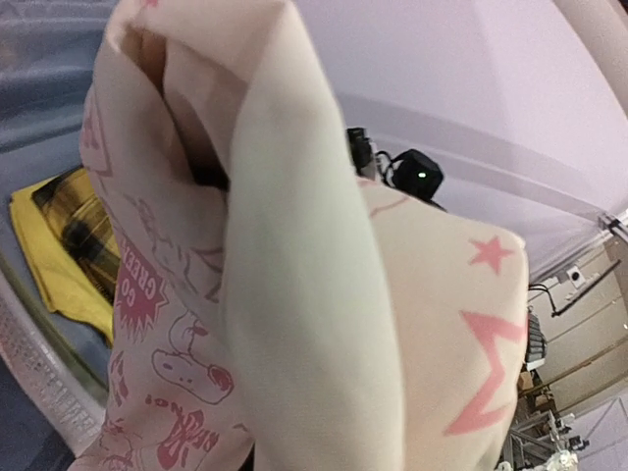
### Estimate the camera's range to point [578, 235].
It's 0.783 meters away.

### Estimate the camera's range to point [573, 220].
It's 0.773 meters away.

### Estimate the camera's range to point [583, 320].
It's 2.230 meters away.

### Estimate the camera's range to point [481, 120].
It's 0.734 meters away.

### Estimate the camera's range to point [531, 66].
It's 0.634 meters away.

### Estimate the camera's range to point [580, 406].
It's 2.372 meters away.

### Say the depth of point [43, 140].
About 0.381 meters.

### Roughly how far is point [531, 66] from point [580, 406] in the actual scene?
About 3.637 meters, straight-line.

